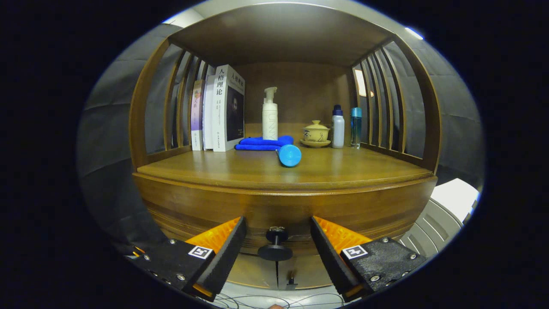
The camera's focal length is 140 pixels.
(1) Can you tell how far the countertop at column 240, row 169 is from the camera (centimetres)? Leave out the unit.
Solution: 18.5
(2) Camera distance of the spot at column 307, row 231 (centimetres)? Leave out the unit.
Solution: 13.6
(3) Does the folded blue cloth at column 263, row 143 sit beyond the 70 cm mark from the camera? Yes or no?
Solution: no
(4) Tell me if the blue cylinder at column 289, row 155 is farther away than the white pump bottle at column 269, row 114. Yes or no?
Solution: no
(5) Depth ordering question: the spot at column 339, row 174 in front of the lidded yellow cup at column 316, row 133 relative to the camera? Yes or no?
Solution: yes
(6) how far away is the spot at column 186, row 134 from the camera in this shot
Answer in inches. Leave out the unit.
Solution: 12.7
